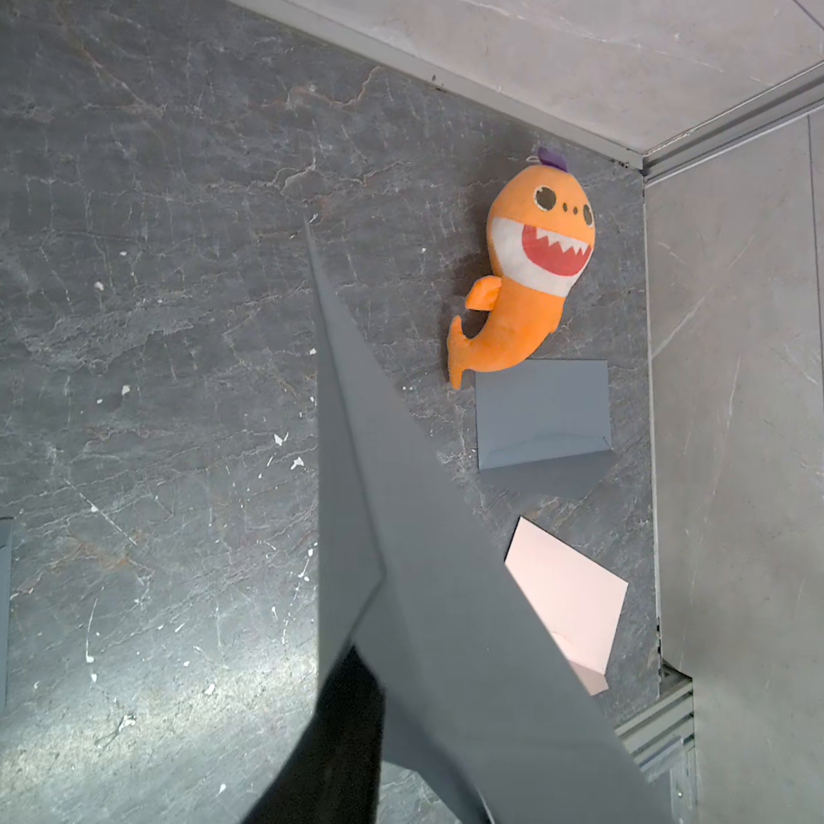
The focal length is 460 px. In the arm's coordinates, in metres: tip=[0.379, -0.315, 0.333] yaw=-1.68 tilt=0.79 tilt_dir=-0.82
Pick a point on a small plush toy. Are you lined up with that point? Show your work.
Small plush toy: at (538, 221)
Where the gripper would land if lowered vertically: (219, 500)
Gap right in the image: about 0.255 m
Gap up in the image: about 0.238 m
Image right, in the arm's axes = (cos(yaw), sin(yaw)) = (cos(-1.68), sin(-1.68)) = (-0.109, -0.994)
Image up, in the arm's axes = (-sin(yaw), cos(yaw)) = (0.994, -0.109)
Move = gap right * image right + gap up * image up = 0.255 * (-0.109, -0.994) + 0.238 * (0.994, -0.109) = (0.209, -0.279) m
Goal = tip + move = (0.379, -0.315) + (0.209, -0.279) = (0.588, -0.594) m
Distance to move = sqrt(0.209^2 + (-0.279)^2) = 0.349 m
Lined up (within 0.02 m)? 0.349 >= 0.02, so no
